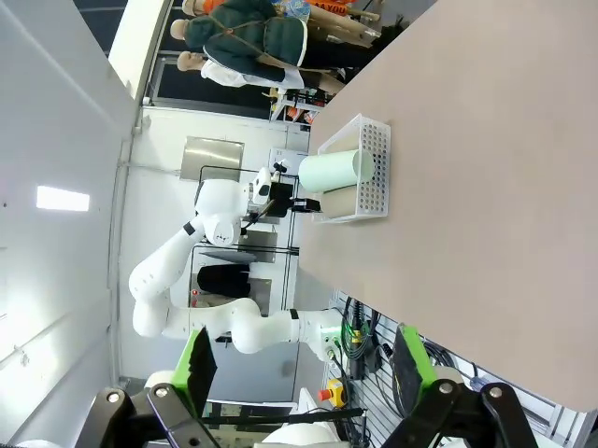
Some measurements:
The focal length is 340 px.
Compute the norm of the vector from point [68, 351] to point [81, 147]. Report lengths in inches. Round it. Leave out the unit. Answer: 73
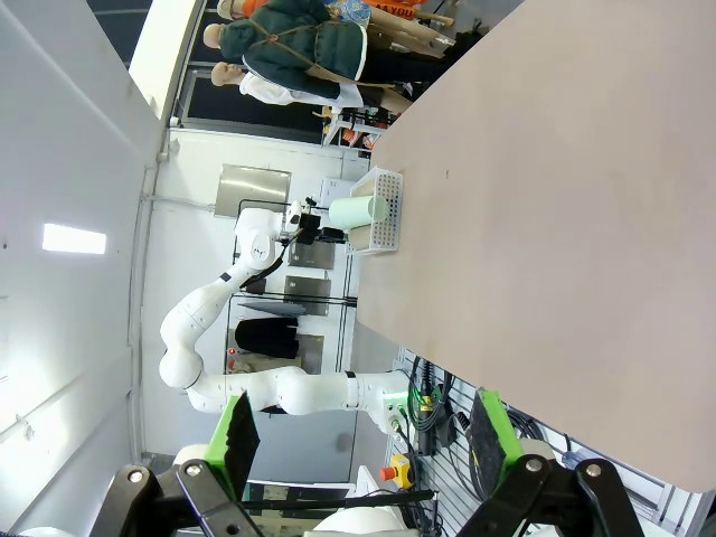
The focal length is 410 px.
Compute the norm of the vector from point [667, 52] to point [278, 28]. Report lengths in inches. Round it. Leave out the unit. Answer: 80
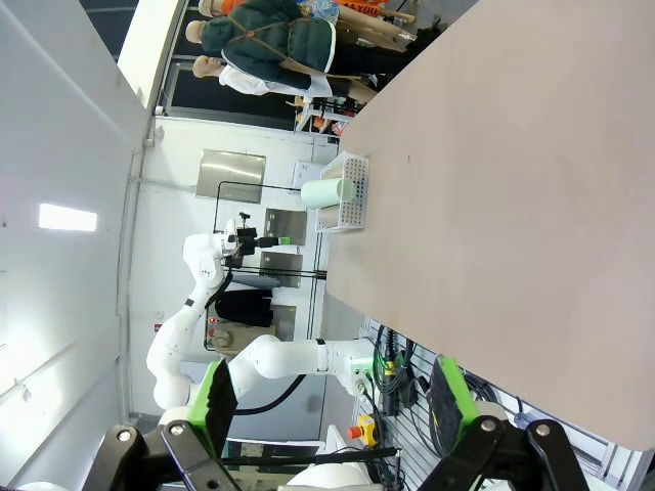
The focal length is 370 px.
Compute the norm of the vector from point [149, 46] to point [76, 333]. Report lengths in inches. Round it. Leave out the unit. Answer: 129
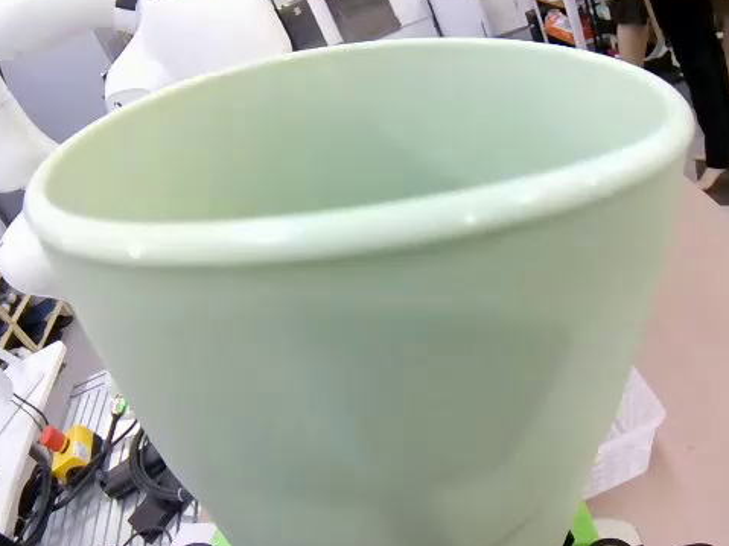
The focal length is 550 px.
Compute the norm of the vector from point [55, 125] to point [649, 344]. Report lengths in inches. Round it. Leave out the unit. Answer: 158
